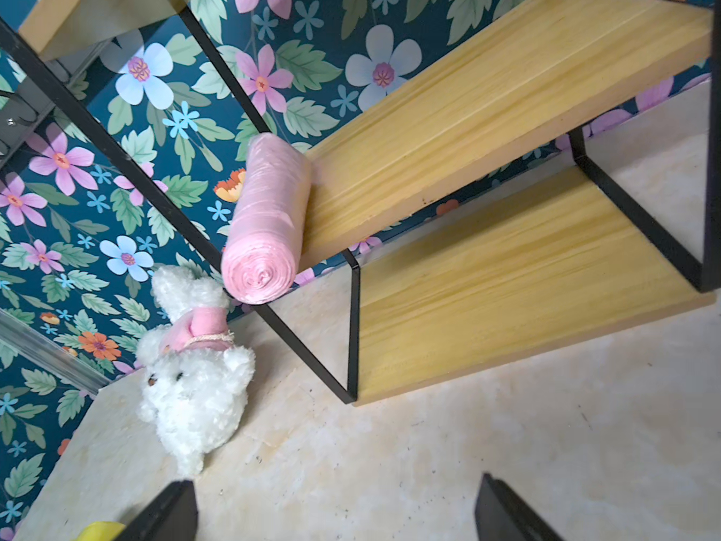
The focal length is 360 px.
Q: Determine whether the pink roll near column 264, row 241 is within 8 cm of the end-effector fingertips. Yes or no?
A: no
